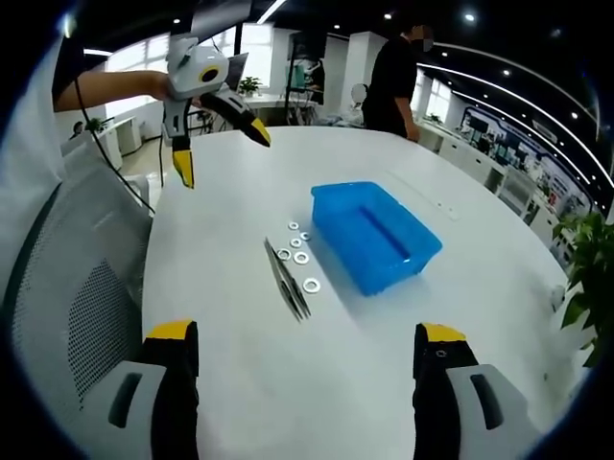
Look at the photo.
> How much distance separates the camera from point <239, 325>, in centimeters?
18 centimeters
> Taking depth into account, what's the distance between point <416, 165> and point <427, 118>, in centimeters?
558 centimeters
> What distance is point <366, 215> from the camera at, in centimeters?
34 centimeters
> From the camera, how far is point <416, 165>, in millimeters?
641 millimeters
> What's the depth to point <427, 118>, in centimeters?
431 centimeters
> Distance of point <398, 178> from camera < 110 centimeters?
Yep
